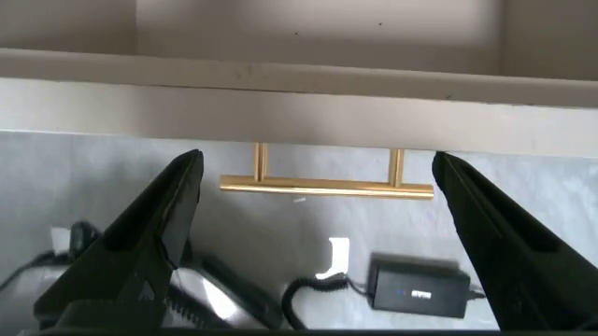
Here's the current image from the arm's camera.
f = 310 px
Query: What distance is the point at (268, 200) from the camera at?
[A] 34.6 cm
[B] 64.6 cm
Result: B
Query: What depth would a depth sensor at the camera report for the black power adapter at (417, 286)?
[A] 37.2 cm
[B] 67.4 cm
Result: B
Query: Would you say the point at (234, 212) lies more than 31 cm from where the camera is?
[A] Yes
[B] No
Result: A
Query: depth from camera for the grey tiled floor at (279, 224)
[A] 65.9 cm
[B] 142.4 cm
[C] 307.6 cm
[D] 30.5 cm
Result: A
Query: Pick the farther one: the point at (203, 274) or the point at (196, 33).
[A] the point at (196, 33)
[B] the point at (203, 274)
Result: B
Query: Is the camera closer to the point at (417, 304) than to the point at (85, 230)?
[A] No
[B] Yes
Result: A
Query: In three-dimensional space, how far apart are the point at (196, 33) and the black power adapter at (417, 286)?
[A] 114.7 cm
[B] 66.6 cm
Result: B
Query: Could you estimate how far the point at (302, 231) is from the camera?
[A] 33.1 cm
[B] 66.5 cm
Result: B
